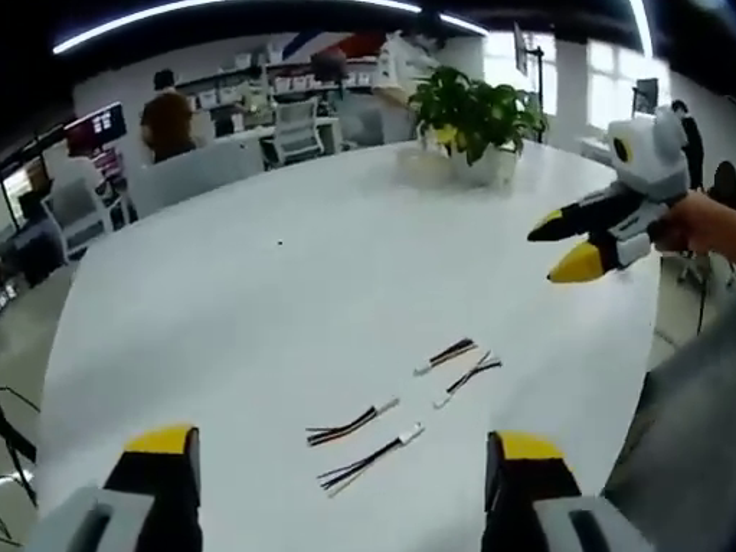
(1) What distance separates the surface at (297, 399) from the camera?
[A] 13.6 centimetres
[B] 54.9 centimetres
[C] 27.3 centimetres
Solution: [C] 27.3 centimetres
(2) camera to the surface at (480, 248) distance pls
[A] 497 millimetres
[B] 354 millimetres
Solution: [A] 497 millimetres
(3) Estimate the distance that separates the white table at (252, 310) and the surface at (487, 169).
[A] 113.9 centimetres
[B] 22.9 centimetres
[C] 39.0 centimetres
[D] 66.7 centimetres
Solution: [D] 66.7 centimetres
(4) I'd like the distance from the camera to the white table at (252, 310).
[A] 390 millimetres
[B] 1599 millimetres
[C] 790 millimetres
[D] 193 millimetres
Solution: [A] 390 millimetres
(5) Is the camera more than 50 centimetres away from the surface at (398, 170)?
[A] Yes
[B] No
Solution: [A] Yes
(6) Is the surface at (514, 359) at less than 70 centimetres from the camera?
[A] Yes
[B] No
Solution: [A] Yes
